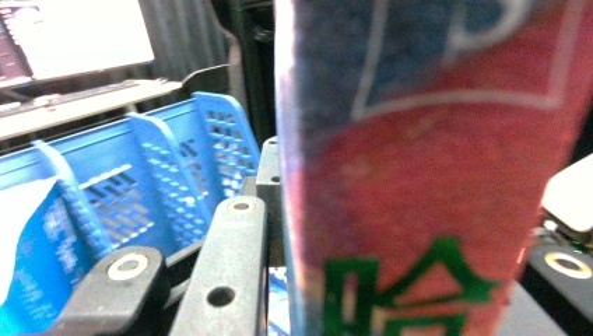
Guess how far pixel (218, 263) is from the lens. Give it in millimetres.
about 60 millimetres
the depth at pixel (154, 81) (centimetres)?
about 168.2 centimetres
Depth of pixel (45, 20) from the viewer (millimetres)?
about 1400 millimetres
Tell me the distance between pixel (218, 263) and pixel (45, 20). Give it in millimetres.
about 1900 millimetres
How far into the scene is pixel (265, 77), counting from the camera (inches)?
about 58.6 inches
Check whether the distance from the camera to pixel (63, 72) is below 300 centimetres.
yes
